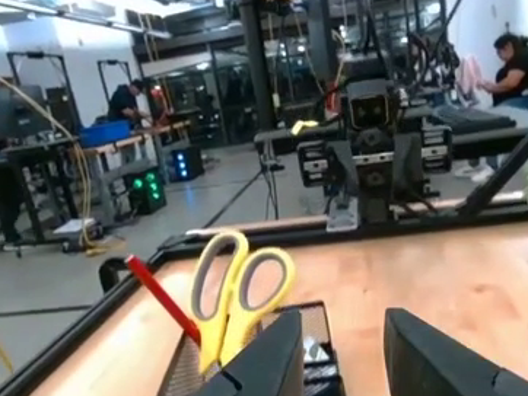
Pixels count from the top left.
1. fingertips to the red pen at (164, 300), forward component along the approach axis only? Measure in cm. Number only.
17.8
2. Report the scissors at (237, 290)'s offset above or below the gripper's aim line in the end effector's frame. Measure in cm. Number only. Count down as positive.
8.8
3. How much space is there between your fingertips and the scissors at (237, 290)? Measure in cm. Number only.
22.4
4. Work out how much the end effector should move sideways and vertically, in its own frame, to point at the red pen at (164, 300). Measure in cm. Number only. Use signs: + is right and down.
[-9.6, 8.5]
